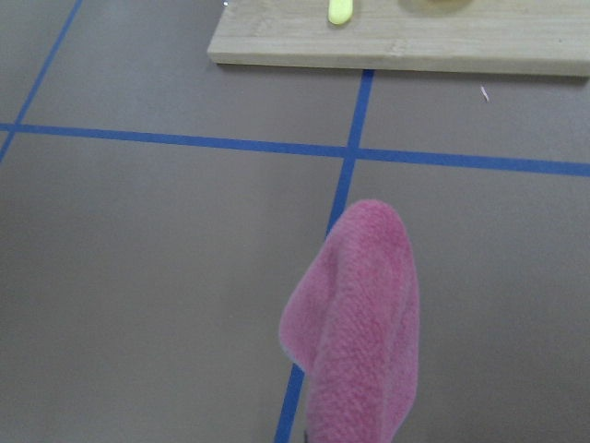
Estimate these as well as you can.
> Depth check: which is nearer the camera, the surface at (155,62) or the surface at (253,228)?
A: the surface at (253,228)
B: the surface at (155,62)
A
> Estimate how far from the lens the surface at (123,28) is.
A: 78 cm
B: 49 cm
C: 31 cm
B
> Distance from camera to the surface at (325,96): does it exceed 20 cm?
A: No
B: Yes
B
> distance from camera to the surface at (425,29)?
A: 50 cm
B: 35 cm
B
